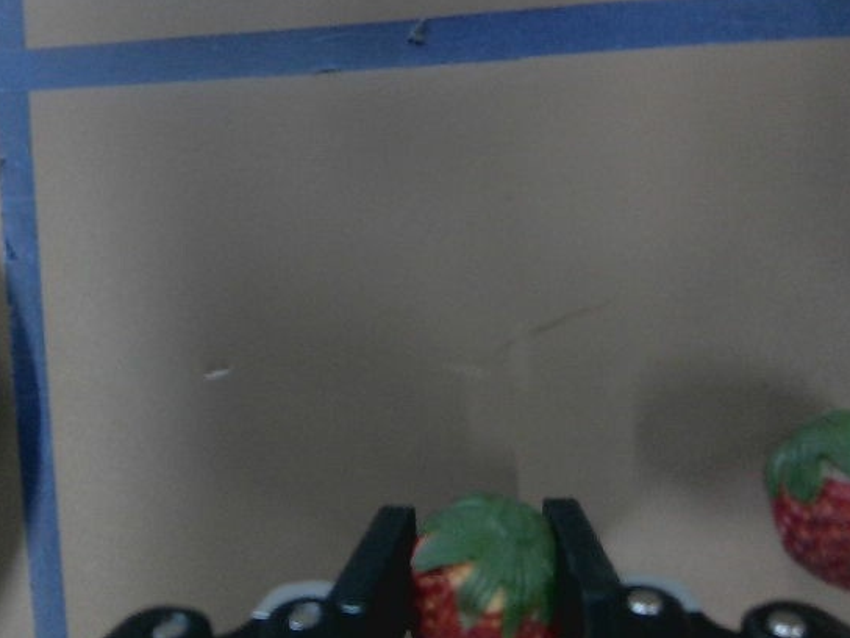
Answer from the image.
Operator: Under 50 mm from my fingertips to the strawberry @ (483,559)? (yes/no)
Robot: Yes
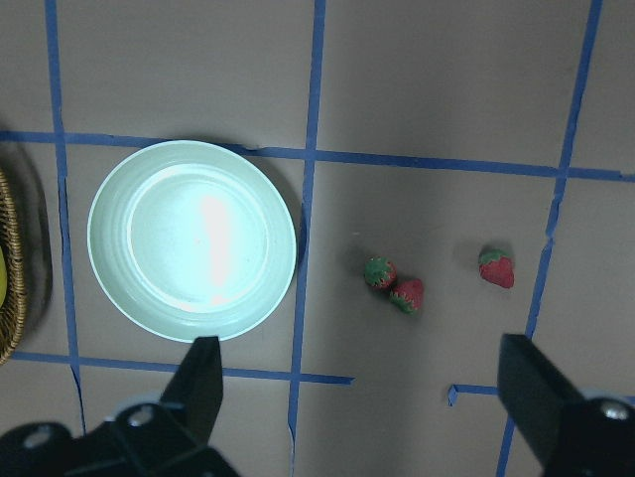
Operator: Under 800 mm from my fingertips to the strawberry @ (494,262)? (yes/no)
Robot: Yes
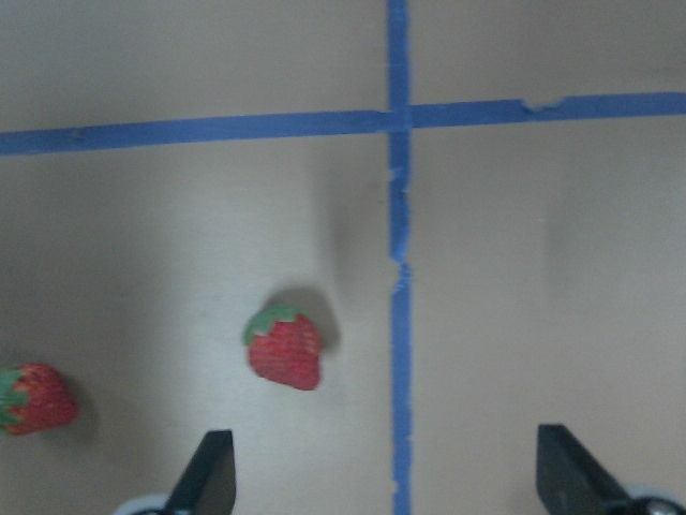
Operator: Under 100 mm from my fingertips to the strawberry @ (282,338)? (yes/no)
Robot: Yes
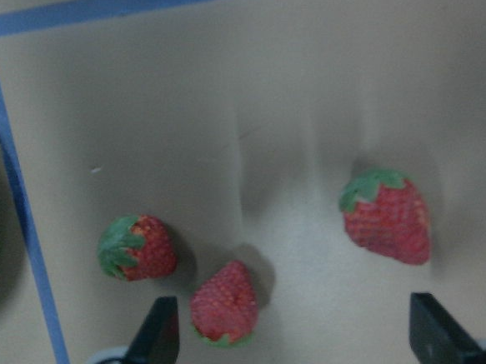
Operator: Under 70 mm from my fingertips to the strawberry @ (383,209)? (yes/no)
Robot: Yes
